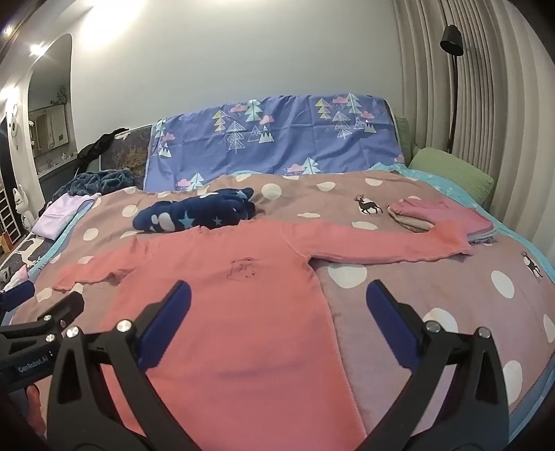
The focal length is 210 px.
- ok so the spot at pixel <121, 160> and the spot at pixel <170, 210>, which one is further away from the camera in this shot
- The spot at pixel <121, 160>
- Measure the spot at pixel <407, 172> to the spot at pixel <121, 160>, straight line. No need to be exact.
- About 1689 mm
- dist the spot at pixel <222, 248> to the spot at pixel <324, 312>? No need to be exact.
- About 252 mm
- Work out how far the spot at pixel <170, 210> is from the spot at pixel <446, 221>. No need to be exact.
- About 729 mm
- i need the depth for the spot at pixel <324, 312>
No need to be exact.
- About 267 mm
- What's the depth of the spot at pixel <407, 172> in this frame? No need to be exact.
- About 918 mm
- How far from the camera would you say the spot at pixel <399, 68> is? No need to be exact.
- About 1109 mm
